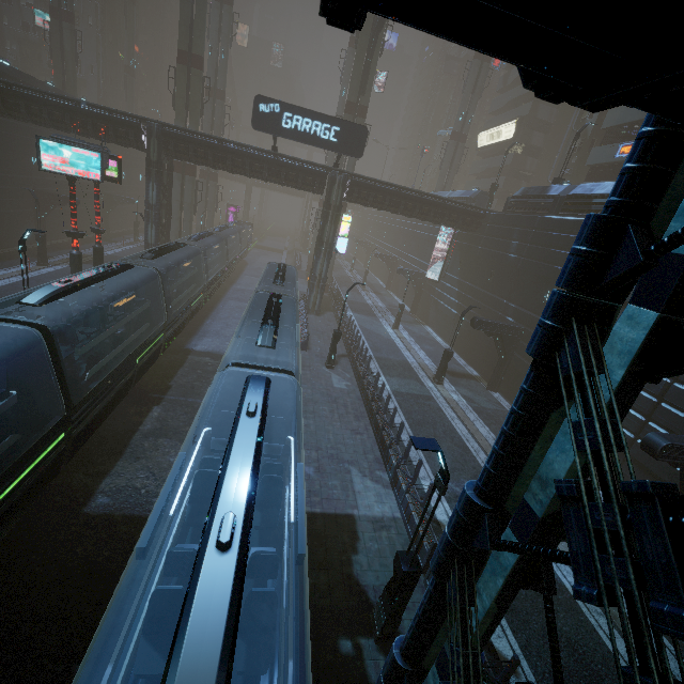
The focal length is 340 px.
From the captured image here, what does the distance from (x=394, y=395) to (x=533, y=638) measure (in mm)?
12229

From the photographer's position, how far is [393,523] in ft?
38.1

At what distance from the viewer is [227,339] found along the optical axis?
24.9 meters

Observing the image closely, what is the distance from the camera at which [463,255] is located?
32281mm

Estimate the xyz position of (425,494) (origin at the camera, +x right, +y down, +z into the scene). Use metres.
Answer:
(2.99, 5.43, 12.20)

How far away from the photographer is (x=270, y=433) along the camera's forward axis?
8.41 metres

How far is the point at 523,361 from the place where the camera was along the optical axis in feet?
72.7

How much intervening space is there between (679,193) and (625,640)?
3.23 m

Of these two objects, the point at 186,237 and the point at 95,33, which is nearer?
the point at 186,237

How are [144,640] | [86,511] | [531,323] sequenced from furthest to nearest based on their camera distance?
1. [531,323]
2. [86,511]
3. [144,640]

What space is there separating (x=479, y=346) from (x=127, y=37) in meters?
66.5

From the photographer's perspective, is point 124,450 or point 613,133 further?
point 613,133

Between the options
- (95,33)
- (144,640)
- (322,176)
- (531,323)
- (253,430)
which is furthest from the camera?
(95,33)

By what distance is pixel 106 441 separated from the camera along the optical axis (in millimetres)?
13516

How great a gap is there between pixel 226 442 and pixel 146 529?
10.6 ft

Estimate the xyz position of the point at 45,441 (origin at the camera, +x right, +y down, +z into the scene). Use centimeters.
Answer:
(-808, 272, 932)

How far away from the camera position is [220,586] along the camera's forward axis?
374 cm

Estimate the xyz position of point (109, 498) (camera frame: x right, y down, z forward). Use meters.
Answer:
(-7.69, 5.18, 11.31)

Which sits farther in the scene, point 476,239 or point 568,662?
point 476,239

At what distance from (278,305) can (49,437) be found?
321 inches

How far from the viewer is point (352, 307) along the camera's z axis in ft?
122

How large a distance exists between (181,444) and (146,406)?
126 inches

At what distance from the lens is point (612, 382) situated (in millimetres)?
3342
